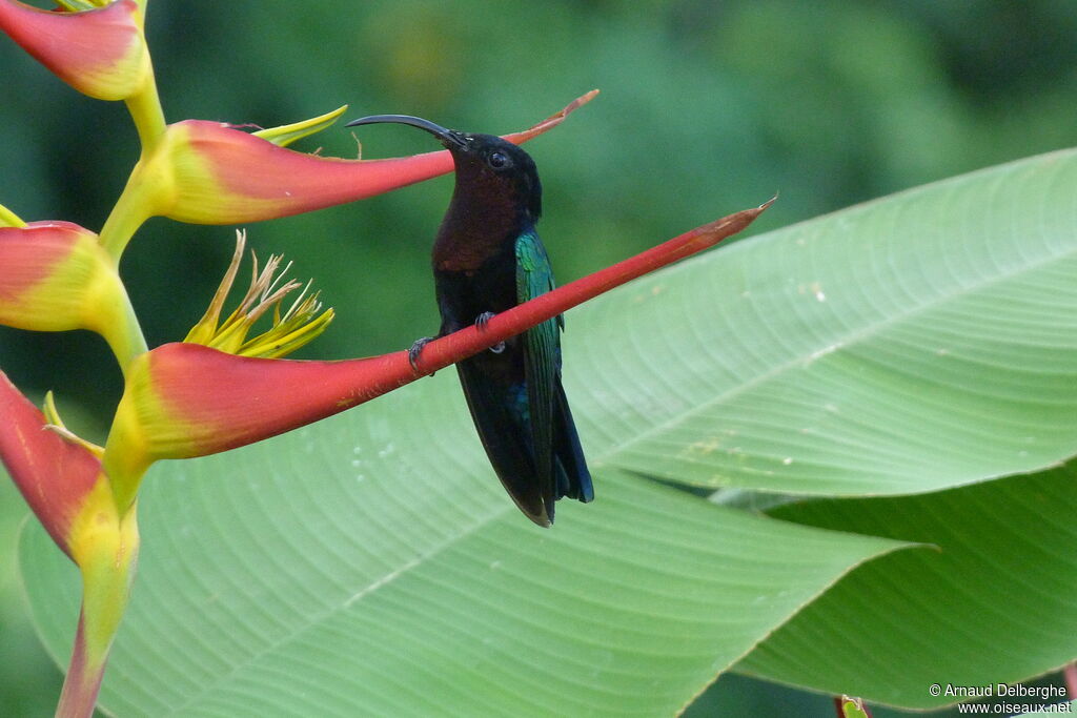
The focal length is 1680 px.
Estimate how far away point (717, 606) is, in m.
0.473
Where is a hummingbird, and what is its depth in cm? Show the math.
Position in the image: (490, 286)
Edges: (458, 131), (548, 526)
Apparent size = √((548 - 458)² + (526 - 131)²) = 405 px
True size ≈ 9.3 cm
Distance from the camera = focal length × true size / apparent size = 1680 × 9.3 / 405 = 38.6 cm
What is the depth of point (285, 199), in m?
0.339
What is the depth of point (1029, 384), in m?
0.546
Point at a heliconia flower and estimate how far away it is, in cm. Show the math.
Position in the image: (313, 391)
Edges: (108, 439), (760, 208)
Apparent size = √((760 - 108)² + (439 - 208)²) = 692 px
True size ≈ 13.4 cm
Distance from the camera = focal length × true size / apparent size = 1680 × 13.4 / 692 = 32.5 cm
